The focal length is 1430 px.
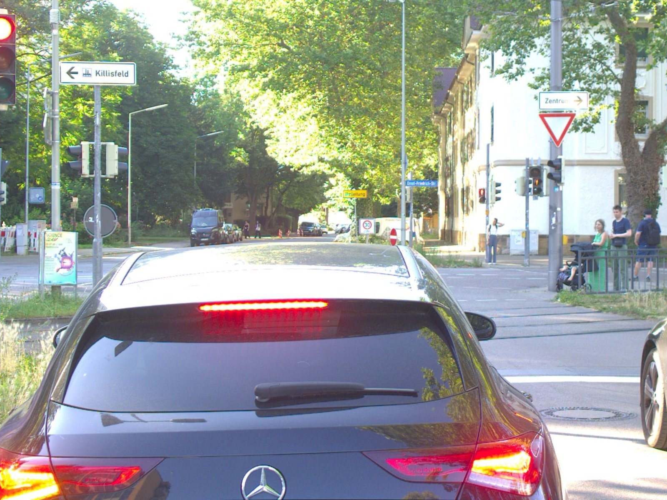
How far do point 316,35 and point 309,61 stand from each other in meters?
2.03

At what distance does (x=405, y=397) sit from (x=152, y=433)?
686 millimetres

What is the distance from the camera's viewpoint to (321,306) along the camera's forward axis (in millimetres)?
4170

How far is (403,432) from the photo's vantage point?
3.87 m

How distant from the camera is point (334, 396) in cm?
385

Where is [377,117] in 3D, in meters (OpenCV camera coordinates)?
(2.06, -6.14, 66.64)

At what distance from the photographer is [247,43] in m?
65.7

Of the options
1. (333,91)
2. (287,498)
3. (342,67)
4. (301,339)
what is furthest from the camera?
(333,91)

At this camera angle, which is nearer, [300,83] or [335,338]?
[335,338]

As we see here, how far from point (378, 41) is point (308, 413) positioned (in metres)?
60.1

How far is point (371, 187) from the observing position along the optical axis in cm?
6744

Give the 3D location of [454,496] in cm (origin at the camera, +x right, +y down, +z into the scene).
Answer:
(31, 64, 371)

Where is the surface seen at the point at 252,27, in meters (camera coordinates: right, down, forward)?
(-3.77, -10.25, 66.26)

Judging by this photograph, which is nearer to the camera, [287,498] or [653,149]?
[287,498]

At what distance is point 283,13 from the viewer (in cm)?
6239

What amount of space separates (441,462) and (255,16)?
6329cm

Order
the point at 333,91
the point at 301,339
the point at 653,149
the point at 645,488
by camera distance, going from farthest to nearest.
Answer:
the point at 333,91 → the point at 653,149 → the point at 645,488 → the point at 301,339

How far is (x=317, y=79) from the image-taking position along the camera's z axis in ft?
207

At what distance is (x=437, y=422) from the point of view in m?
3.90

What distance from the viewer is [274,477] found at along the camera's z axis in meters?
3.58

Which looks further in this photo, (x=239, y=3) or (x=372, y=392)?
(x=239, y=3)

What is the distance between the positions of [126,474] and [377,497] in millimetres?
641

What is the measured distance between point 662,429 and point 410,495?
18.8 ft
